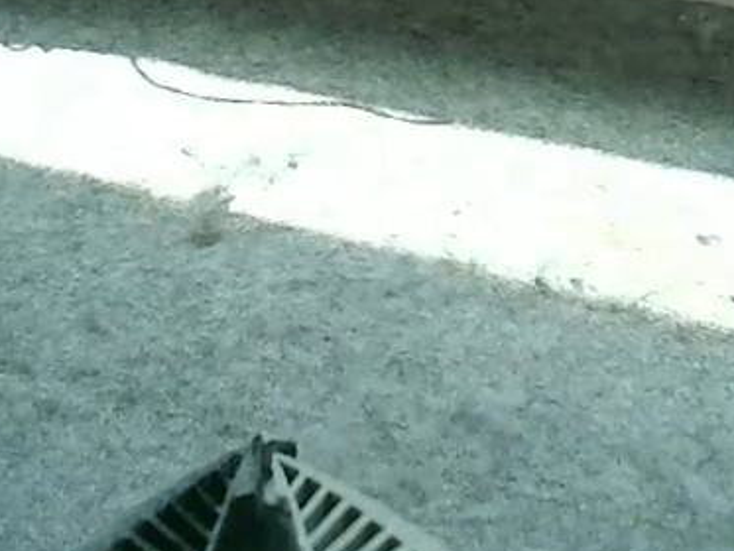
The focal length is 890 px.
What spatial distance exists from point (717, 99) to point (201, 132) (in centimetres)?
22.9

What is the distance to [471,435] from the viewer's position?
0.27 m

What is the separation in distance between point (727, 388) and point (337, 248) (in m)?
0.14

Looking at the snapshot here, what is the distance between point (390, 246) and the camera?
12.60 inches

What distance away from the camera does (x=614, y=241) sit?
339mm

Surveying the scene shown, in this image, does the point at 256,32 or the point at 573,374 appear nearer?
the point at 573,374

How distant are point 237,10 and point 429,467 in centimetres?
23.7

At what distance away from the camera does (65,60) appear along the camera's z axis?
0.36m

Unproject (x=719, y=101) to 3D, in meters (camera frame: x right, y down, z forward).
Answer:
(0.155, -0.076, 0.408)

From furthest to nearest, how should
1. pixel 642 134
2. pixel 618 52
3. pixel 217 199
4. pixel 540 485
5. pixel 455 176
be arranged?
pixel 618 52 > pixel 642 134 > pixel 455 176 > pixel 217 199 > pixel 540 485

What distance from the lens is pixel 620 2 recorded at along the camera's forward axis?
0.45 meters

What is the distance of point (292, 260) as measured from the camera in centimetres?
30.9

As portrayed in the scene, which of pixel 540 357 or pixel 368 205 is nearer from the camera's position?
pixel 540 357

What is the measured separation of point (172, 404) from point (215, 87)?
6.06 inches

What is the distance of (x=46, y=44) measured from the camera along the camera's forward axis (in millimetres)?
367

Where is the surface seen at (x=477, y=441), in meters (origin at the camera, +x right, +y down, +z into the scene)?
(0.034, 0.051, 0.271)

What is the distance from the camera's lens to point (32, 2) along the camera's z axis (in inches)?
15.12

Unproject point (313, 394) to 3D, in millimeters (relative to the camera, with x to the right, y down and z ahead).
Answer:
(-16, 37, 273)

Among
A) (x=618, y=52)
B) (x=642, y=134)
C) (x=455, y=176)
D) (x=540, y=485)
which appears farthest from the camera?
(x=618, y=52)

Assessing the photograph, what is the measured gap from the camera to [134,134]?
33.9cm

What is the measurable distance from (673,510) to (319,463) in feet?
0.35

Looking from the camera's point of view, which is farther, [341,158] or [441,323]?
[341,158]
